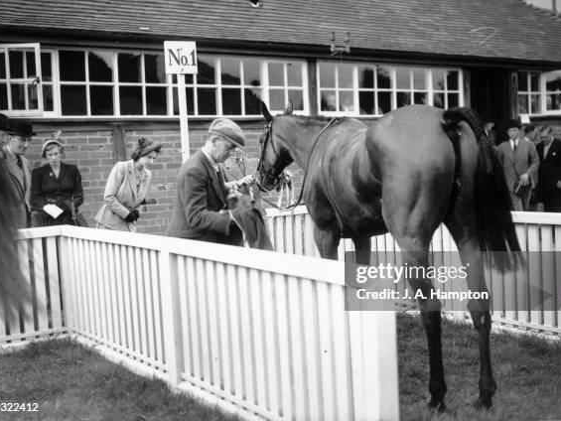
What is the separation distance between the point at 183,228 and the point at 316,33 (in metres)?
9.03

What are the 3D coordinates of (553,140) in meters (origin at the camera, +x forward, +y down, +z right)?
(12.15, -1.25, 4.86)

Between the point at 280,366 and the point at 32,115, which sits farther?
the point at 32,115

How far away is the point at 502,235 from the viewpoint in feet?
14.8

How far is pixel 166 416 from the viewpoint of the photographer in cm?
435

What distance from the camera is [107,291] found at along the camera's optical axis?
577cm

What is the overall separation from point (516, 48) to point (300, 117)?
12.5 meters

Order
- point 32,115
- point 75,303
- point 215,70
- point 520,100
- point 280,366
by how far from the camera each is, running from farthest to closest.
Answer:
point 520,100 > point 215,70 > point 32,115 > point 75,303 > point 280,366

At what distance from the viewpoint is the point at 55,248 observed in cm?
645

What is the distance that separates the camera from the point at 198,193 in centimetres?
524

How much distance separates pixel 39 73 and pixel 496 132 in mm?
10927

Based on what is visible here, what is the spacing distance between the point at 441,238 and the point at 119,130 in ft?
19.8

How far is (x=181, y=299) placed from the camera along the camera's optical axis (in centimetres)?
468

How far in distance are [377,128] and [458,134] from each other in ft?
1.68

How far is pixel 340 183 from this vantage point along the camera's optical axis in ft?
16.6

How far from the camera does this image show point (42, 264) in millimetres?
6375

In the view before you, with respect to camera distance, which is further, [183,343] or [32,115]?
[32,115]

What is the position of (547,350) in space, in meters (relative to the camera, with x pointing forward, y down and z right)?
(5.34, 1.10, 2.09)

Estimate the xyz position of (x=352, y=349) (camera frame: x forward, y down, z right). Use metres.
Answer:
(3.20, 0.65, 0.34)

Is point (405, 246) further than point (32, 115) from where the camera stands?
No

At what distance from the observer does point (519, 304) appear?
19.6 ft

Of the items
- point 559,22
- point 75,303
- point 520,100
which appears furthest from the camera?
point 559,22

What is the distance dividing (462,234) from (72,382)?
303 cm
